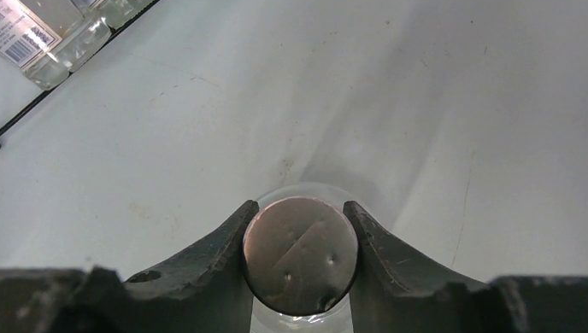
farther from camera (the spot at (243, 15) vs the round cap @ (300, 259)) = spot at (243, 15)
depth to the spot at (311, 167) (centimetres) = 34.8
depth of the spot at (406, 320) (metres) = 0.054
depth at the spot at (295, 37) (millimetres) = 391
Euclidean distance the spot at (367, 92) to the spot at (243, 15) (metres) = 0.162
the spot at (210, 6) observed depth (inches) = 16.1
